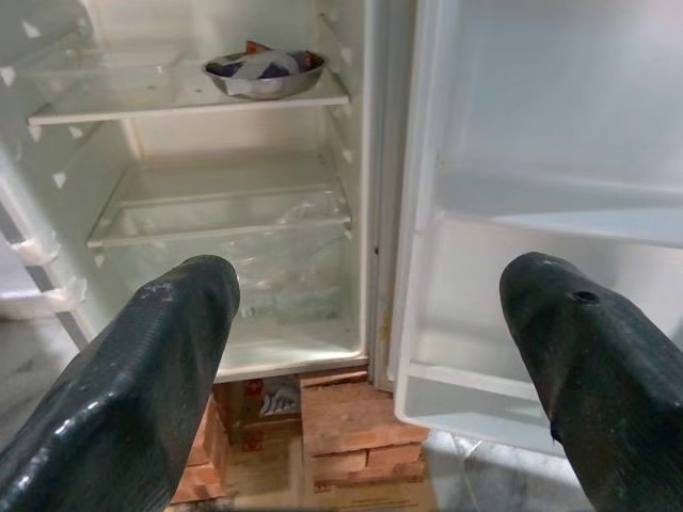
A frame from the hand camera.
Input: From where this photo was taken, how far away is pixel column 73, row 261 in meters? Number only.
Output: 0.560
Input: Which would the camera see as farther away: pixel column 26, row 386 or pixel column 400, row 206?
Output: pixel column 26, row 386
Input: Where along the depth axis is pixel column 79, row 269, counting from the camera in meters? Number only.
Output: 0.575
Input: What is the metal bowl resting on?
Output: The top visible shelf
Input: Say the depth of the metal bowl at column 264, row 72. Measure in meters. Number only.
Output: 0.511
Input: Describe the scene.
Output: A nearly empty white refrigerator stands open, with a metal bowl holding some wrapped items on an upper shelf and clear plastic lower down. Reddish bricks and cardboard are visible beneath it. Two black gripper fingers reach in from the bottom corners of the view.
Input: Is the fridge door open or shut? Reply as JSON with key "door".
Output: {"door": "open"}
